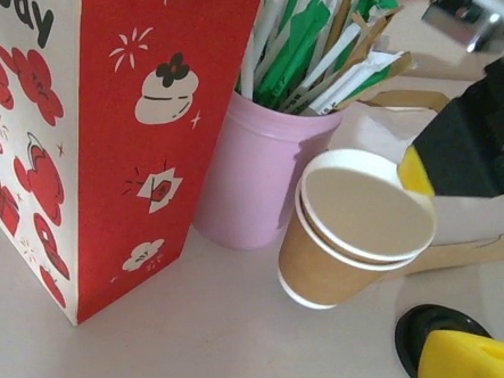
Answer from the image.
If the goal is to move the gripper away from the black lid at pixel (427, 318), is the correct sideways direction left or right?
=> left
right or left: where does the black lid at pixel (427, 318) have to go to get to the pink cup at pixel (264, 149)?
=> left
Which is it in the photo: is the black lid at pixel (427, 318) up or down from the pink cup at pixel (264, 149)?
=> down
